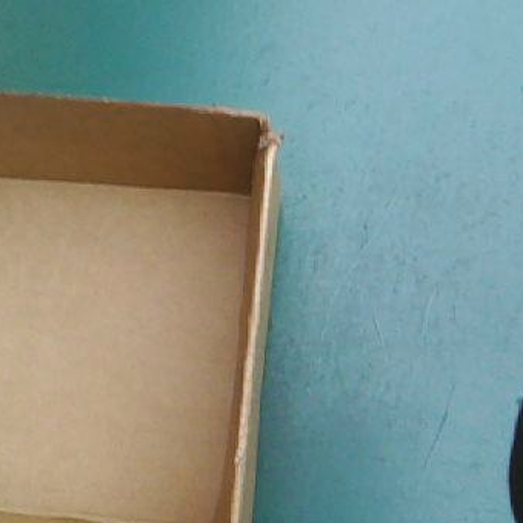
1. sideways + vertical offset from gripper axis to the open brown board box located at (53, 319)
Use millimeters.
Left 99 mm, down 112 mm.
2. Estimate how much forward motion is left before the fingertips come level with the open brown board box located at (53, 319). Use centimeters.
26.0 cm.
